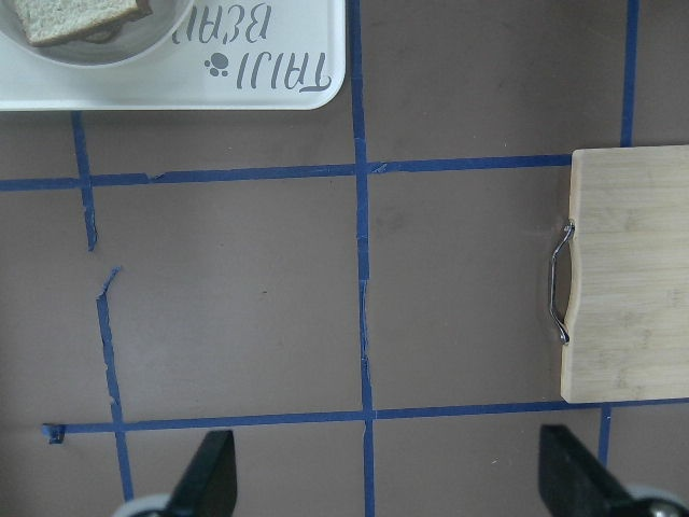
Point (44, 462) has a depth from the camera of nineteen inches.
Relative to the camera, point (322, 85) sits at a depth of seventeen inches.
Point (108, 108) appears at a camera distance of seventeen inches.
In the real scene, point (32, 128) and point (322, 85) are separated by ten inches, point to point.
